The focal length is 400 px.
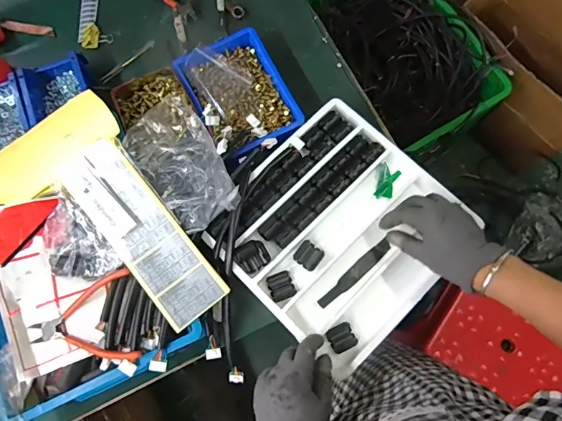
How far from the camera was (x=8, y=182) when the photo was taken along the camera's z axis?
0.603 m

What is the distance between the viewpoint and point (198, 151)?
1.887 feet

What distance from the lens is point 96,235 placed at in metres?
0.535

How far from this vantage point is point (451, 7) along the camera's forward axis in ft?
3.809

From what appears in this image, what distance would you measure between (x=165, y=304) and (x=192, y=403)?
2.835 ft

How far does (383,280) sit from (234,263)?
0.213m

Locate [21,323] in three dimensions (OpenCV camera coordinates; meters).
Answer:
(-0.341, 0.148, 0.525)

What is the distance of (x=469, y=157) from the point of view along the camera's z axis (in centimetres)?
147.2

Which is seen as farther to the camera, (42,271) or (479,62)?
(479,62)

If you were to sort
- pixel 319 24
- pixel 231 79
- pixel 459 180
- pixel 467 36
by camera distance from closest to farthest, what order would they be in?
1. pixel 231 79
2. pixel 319 24
3. pixel 467 36
4. pixel 459 180

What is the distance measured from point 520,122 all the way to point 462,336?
0.755m

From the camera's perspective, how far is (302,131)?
1.997 feet

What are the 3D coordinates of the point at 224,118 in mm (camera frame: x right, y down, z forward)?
(-89, -144, 627)

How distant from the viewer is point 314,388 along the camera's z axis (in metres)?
0.461

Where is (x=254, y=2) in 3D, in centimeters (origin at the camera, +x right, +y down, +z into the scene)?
(-5.0, -38.6, 74.1)

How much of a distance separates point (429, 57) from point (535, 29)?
19.94 inches

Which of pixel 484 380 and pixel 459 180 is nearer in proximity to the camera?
pixel 484 380

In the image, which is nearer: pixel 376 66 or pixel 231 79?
pixel 231 79

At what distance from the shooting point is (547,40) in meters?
1.351

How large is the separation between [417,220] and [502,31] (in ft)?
4.263

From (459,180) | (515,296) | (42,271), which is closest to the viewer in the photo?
(515,296)

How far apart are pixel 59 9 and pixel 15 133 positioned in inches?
10.80

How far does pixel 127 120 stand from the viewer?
64.3cm
